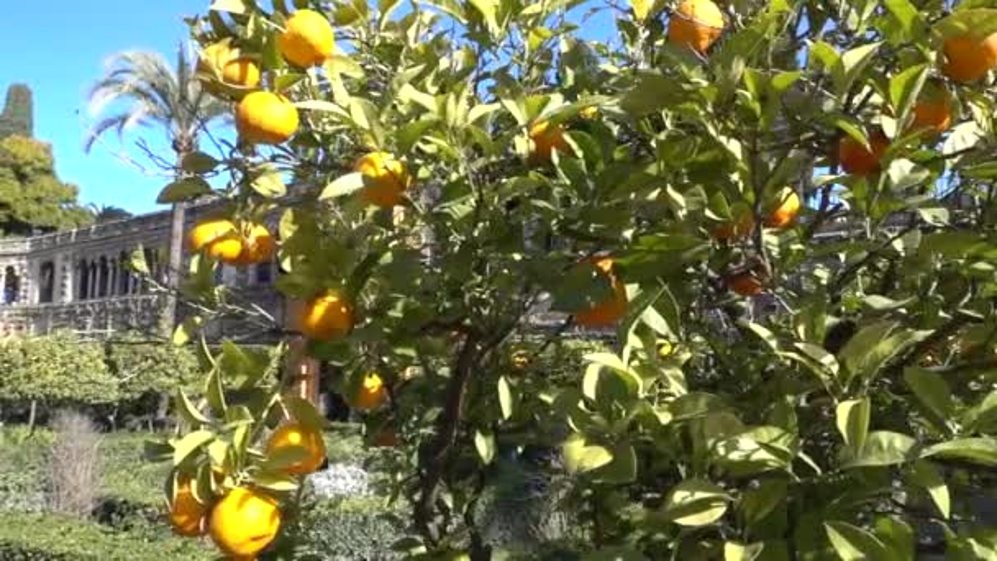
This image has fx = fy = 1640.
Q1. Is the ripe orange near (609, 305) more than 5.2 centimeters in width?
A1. Yes

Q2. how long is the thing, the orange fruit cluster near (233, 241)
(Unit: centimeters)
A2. 11.3

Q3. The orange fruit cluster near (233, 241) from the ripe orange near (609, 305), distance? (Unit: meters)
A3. 0.521

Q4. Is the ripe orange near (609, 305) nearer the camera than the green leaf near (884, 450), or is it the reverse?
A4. green leaf

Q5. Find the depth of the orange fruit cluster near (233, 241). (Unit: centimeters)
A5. 207.0

